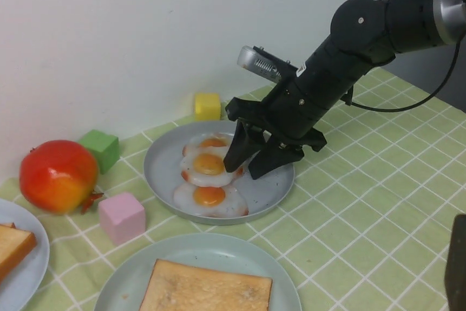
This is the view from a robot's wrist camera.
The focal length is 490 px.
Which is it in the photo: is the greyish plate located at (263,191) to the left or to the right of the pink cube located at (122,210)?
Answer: right
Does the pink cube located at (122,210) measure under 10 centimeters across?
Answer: yes
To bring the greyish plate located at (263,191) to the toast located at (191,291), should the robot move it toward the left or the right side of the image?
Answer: left
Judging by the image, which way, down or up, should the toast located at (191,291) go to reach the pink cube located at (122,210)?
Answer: up
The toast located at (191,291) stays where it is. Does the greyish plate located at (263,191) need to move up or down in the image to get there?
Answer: down
